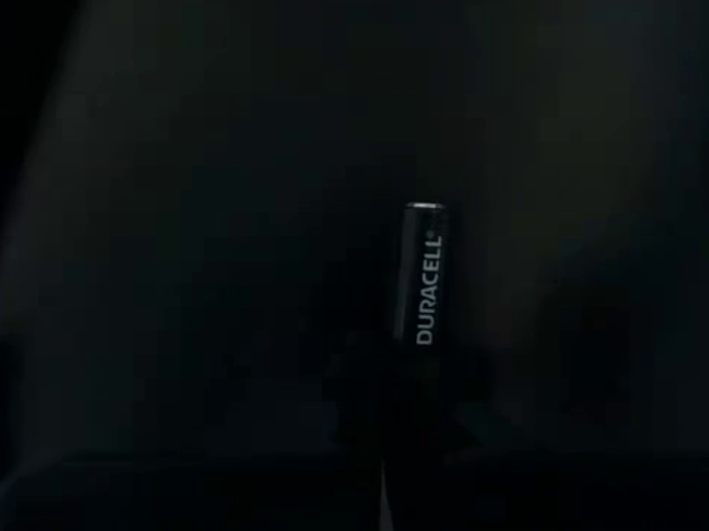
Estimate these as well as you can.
**Question:** Guess how far the dark cylindrical battery at (424,280) is from the lens. A rough figure will do. Write numbers in words.
**Answer:** five inches

**Question:** Depth to the spot at pixel (55,424), please. A rough figure will do. Write numbers in words.
**Answer:** five inches

**Question:** Please report the distance between the lens and the spot at pixel (378,227). A rough figure will do. Write numbers in words.
**Answer:** five inches

**Question:** Depth estimate for the spot at pixel (76,288), please. A rough figure will do. Write numbers in words.
**Answer:** five inches

**Question:** How far back from the lens is the spot at pixel (276,270)? A rough figure will do. Write numbers in words.
**Answer:** five inches

**Question:** How far does the camera sit from the spot at pixel (381,148)? A rough figure will do. Write numbers in words.
**Answer:** five inches

**Question:** Let me know the depth of the spot at pixel (646,146). A rough figure will do. Write numbers in words.
**Answer:** four inches

